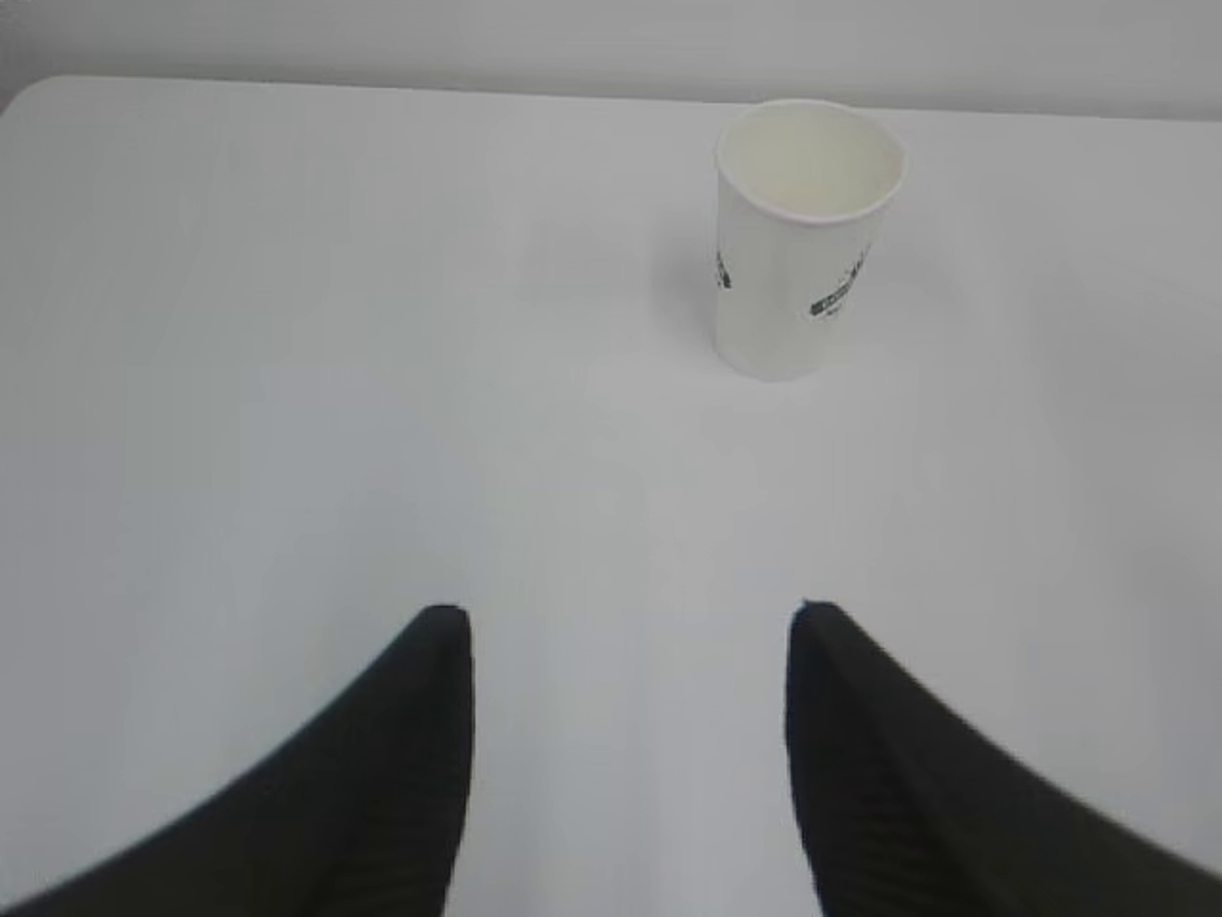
What does the paper cup measure across?
a: 7.5 cm b: 11.6 cm
a
Compute the real length of the paper cup.
a: 29.6 cm b: 19.5 cm c: 12.9 cm
c
